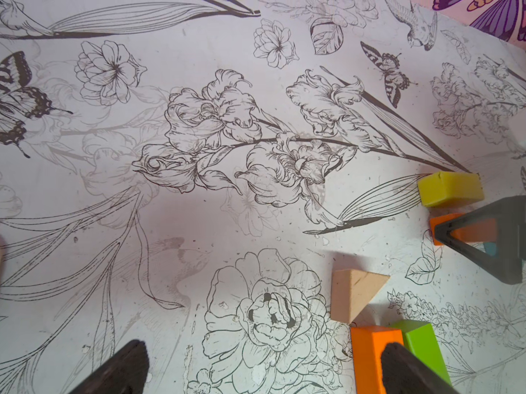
Of the yellow block at (448, 188) and the orange block at (370, 338), which is farther away from the fingertips on the gripper?
[A] the yellow block [B] the orange block
-> A
Is the gripper to the left or right of the green block at (419, 334) in the image?
[A] left [B] right
-> A
Vertically in the image, from the green block at (419, 334) to the yellow block at (448, 188): up or down?
[A] up [B] down
-> A
